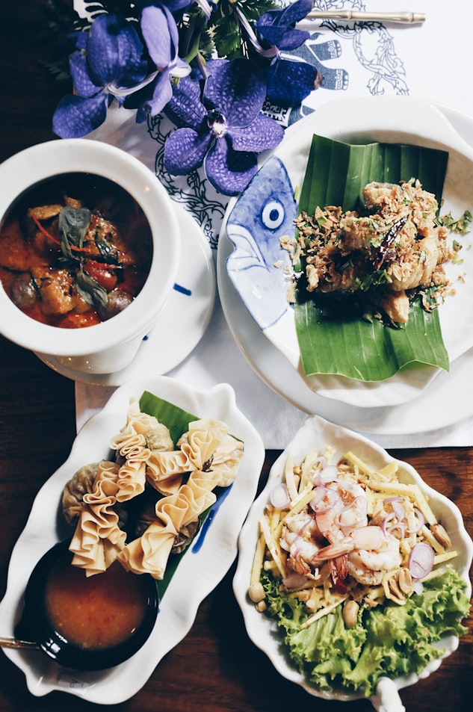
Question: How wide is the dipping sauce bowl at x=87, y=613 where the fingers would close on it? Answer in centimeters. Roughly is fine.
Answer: 10 centimeters

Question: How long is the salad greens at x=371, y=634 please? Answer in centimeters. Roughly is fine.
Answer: 13 centimeters

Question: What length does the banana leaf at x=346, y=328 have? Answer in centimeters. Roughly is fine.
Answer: 17 centimeters

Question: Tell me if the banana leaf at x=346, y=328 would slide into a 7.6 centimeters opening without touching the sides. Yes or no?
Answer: No

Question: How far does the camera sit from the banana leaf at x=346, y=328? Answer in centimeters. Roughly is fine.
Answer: 66 centimeters

